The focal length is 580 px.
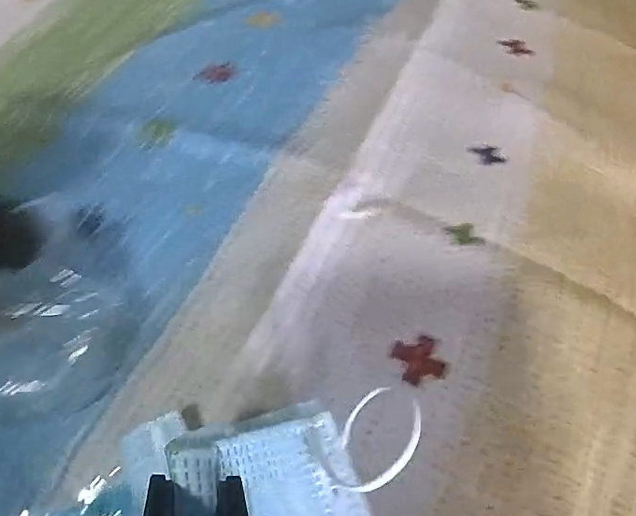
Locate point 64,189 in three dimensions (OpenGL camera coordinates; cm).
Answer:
(-11.0, 3.3, -23.6)

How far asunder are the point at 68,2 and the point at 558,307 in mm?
359

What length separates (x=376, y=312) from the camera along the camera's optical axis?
202 mm

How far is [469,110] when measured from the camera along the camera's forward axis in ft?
0.915

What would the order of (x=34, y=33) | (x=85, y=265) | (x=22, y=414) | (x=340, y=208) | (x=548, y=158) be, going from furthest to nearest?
(x=34, y=33) → (x=548, y=158) → (x=340, y=208) → (x=85, y=265) → (x=22, y=414)

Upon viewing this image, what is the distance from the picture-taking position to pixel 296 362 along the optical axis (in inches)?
7.40

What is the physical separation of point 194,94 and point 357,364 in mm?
165

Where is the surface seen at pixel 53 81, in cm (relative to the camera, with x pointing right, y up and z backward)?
(-14.2, 10.5, -28.9)

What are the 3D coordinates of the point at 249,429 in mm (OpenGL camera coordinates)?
(-20, -52, -168)

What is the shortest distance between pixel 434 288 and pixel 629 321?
0.086 meters

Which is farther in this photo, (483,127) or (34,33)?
(34,33)

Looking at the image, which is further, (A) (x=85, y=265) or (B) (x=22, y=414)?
(A) (x=85, y=265)

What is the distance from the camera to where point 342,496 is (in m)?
0.157

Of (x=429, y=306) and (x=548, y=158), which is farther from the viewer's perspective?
(x=548, y=158)

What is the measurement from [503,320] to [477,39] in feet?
0.652

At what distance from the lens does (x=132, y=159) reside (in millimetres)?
248

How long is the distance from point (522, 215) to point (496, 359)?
2.87 inches

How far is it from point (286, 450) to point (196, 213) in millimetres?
107

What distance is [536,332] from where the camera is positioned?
202mm

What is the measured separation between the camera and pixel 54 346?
186 mm

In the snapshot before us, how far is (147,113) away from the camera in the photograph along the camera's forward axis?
269 mm

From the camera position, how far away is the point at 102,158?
0.248 metres

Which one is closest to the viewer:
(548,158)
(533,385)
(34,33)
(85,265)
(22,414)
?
(22,414)
